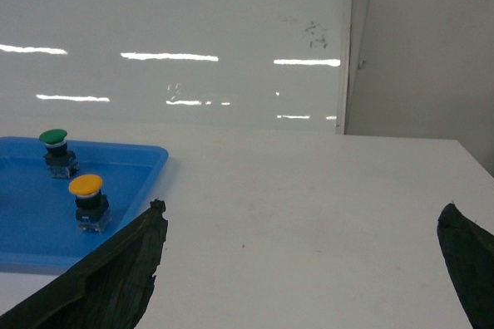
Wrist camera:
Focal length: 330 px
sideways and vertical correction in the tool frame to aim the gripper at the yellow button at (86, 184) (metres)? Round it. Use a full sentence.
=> The in-plane displacement from the gripper axis to the yellow button at (86, 184) amounts to 0.24m left and 0.18m down.
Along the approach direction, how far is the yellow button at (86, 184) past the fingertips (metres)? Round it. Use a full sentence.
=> The yellow button at (86, 184) lies ahead of the gripper tips, along the gripper axis, by 0.25m.
